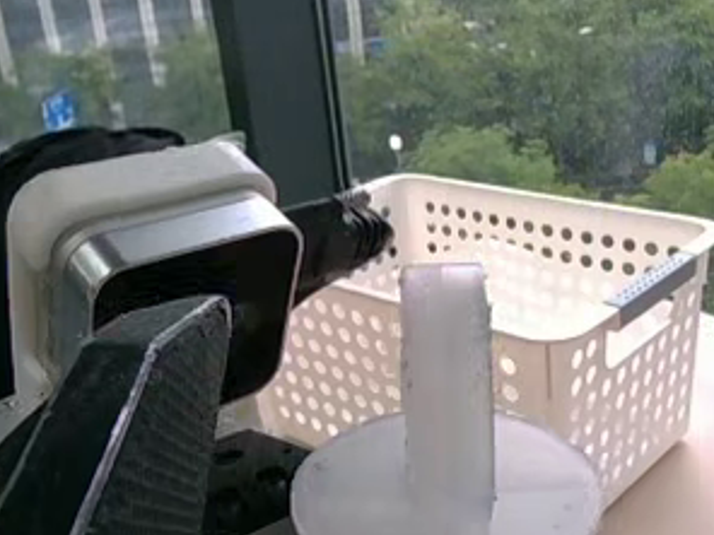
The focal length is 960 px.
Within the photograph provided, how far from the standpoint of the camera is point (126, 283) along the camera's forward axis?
14.8cm

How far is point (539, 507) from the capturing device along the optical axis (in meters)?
0.11

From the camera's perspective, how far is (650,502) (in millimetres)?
456

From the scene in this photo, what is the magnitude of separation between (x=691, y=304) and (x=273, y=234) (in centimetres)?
37.7

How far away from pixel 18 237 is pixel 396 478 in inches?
3.04

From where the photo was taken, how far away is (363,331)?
1.644 feet

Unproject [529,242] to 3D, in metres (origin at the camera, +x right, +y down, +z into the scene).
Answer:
(0.101, -0.014, 0.563)

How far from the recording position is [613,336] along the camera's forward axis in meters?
0.44

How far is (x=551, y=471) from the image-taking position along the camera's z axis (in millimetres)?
117

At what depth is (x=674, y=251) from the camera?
0.51 metres

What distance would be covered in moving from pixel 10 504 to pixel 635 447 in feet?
1.43

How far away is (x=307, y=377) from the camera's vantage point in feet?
1.82

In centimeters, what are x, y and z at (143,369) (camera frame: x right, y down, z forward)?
(-1.7, 0.8, 7.7)

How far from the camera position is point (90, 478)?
0.07 m

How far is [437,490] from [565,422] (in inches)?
12.56

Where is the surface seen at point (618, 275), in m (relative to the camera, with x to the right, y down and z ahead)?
(0.145, 0.005, 0.529)
